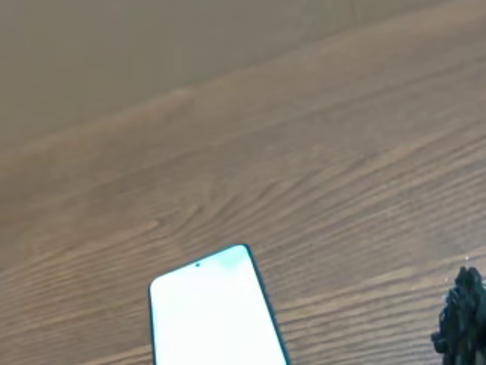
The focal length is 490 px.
[request] Give the two-axis move, ignoring depth, that centers the gripper on the phone. Give it in inches. A rough figure will do. Return JSON. Use signs: + is right and up.
[reply] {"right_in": 0, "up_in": -6}
[request] how far ahead along the gripper direction is the phone
Give it in inches. A rough figure will do. Return JSON.
[reply] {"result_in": 5}
